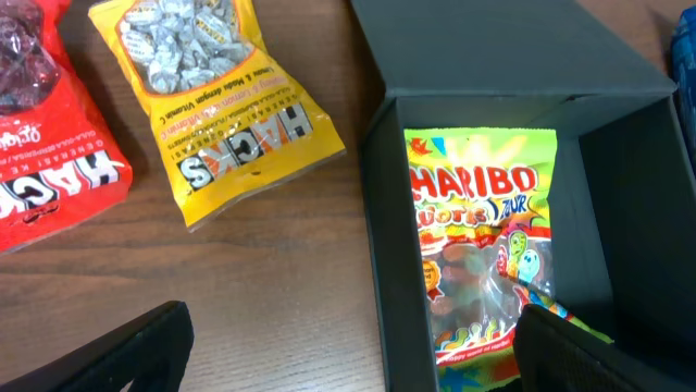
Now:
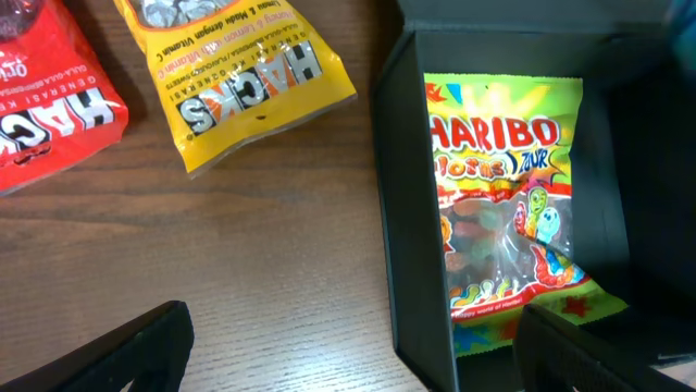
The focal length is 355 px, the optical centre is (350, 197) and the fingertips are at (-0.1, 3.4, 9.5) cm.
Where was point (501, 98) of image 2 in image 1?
[482, 149]
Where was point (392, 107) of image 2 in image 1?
[378, 161]
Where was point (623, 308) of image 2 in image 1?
[608, 343]
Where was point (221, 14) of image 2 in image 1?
[219, 81]
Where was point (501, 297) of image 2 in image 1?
[490, 340]
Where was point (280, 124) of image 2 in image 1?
[273, 179]
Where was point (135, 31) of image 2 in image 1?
[140, 96]
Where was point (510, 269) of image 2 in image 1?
[496, 311]
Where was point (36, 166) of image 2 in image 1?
[43, 223]
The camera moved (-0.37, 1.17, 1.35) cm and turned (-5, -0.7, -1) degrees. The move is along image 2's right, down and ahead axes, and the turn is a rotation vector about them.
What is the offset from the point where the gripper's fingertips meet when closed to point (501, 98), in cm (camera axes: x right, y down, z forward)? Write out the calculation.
Same point in image 1: (482, 149)
Lens distortion: small
With the camera's turn undone = (482, 149) rotated by (5, 0.7, 1) degrees = (490, 119)
Disparity in y = 119 - 98 = 21 px
Pixels from centre = 119 - 197 = -78 px
Depth = (focal length * move down - pixels from centre * move ahead) / disparity = (355 * 1.17 - (-78) * 1.35) / 21 = (415.35 - (-105.3)) / 21 = 520.65 / 21 = 24.8 cm
Right of the camera ≈ 10.7 cm
Down from the camera ≈ -6.9 cm
Offset = (right, down, depth) - fingertips = (10.7, -6.9, 24.8) - (-0.1, 3.4, 9.5) = (10.8, -10.3, 15.3) cm
Would the fingertips close on that exact spot? no
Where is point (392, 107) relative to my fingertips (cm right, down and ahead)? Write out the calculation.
Same point in image 1: (378, 161)
Lens distortion: small
With the camera's turn undone = (378, 161) rotated by (5, 0.7, 1) degrees = (384, 130)
Disparity in y = 130 - 107 = 23 px
Pixels from centre = 130 - 197 = -67 px
Depth = (focal length * move down - pixels from centre * move ahead) / disparity = (355 * 1.17 - (-67) * 1.35) / 23 = (415.35 - (-90.45)) / 23 = 505.8 / 23 = 22.0 cm
Right of the camera = (x - centre x) * depth / focal length = (392 - 350) * 22.0 / 355 = 2.6 cm
Down from the camera = (y - centre y) * depth / focal length = (107 - 197) * 22.0 / 355 = -5.6 cm
Offset = (right, down, depth) - fingertips = (2.6, -5.6, 22.0) - (-0.1, 3.4, 9.5) = (2.7, -9.0, 12.5) cm
Would the fingertips close on that exact spot? no
